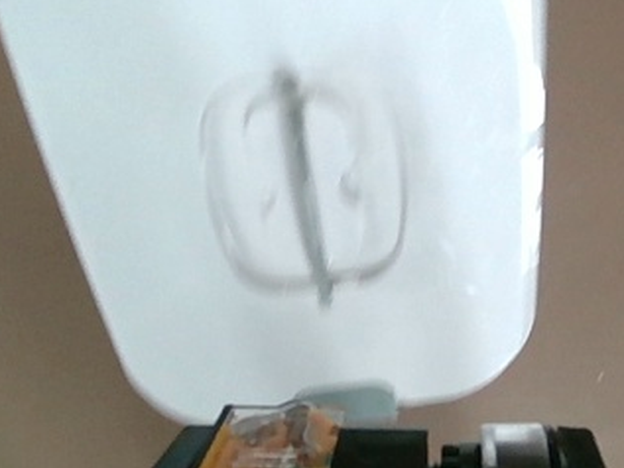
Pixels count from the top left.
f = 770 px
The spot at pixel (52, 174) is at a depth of 0.381 meters.
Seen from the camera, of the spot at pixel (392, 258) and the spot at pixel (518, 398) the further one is the spot at pixel (518, 398).
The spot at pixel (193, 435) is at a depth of 0.157 meters.
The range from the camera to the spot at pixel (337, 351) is 0.441 meters.
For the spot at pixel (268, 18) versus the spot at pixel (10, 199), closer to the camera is the spot at pixel (268, 18).
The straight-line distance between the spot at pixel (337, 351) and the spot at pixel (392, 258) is 0.069 meters.
